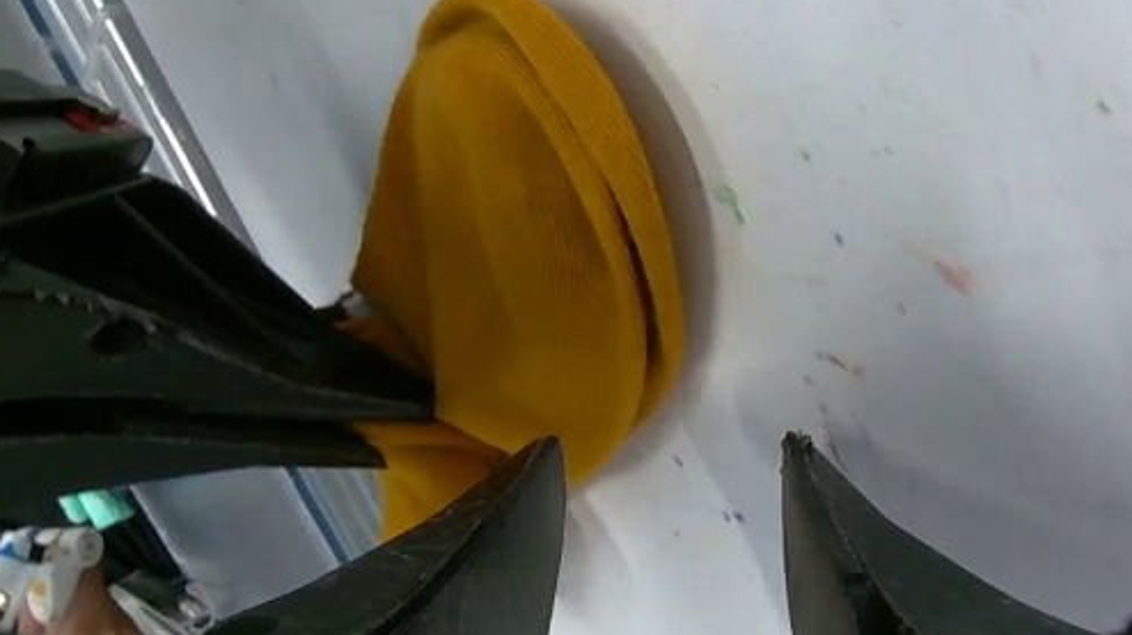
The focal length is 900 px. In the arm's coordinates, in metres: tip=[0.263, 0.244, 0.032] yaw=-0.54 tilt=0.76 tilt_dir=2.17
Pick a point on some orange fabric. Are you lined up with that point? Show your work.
Orange fabric: at (516, 273)
Going straight down, the gripper lands at: (753, 399)
Offset right in the picture ≈ -0.047 m
Offset up in the picture ≈ 0.015 m
Picture right, in the arm's axes = (cos(yaw), sin(yaw)) = (cos(-0.54), sin(-0.54)) = (0.858, -0.514)
Picture up, in the arm's axes = (-sin(yaw), cos(yaw)) = (0.514, 0.858)
Move = offset right * picture right + offset up * picture up = -0.047 * (0.858, -0.514) + 0.015 * (0.514, 0.858) = (-0.033, 0.037) m
New position = tip + move = (0.263, 0.244) + (-0.033, 0.037) = (0.230, 0.281) m
Length of the move = sqrt((-0.033)^2 + 0.037^2) = 0.050 m
Lined up (within 0.02 m)? 0.050 >= 0.02, so no
